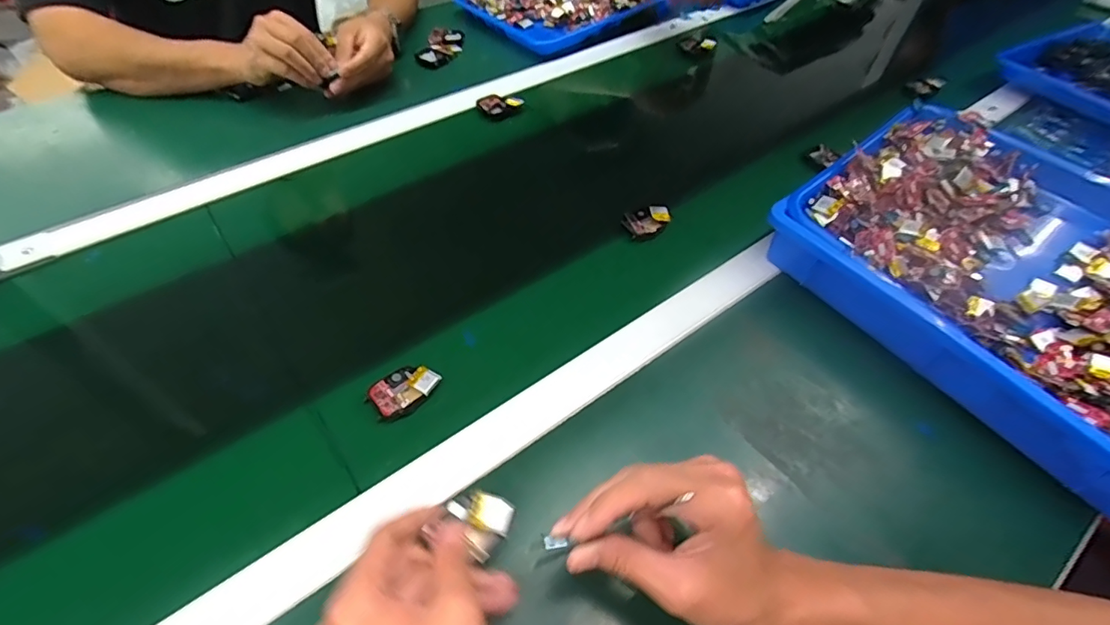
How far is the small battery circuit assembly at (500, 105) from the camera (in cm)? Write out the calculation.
Endpoints: (475, 104), (522, 108)
Real size ≈ 6.3 cm
Size in pixels = sqrt((522 - 475)^2 + (108 - 104)^2) = 47 px
Focal length ≈ 520 px
Depth = focal length * real size / size in pixels = 520 * 6.3 / 47 = 69.7 cm
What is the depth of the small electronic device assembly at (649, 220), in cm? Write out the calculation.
Endpoints: (622, 225), (669, 210)
Real size ≈ 5.5 cm
Size in pixels = sqrt((669 - 622)^2 + (225 - 210)^2) = 49 px
Depth = focal length * real size / size in pixels = 520 * 5.5 / 49 = 58.4 cm
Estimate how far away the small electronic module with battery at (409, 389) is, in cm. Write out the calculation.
Endpoints: (379, 415), (435, 371)
Real size ≈ 5.9 cm
Size in pixels = sqrt((435 - 379)^2 + (415 - 371)^2) = 71 px
Depth = focal length * real size / size in pixels = 520 * 5.9 / 71 = 43.2 cm
